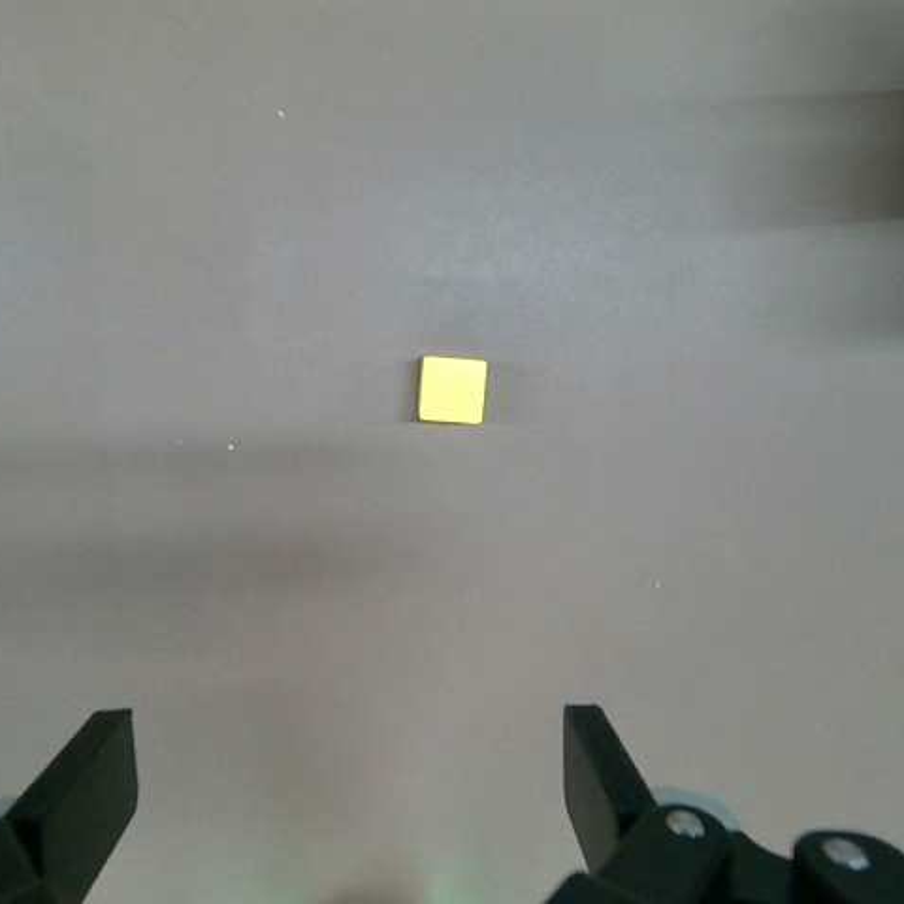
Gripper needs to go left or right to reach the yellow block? Right, judging by the image.
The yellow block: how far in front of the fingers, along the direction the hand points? Around 16.5 inches to go.
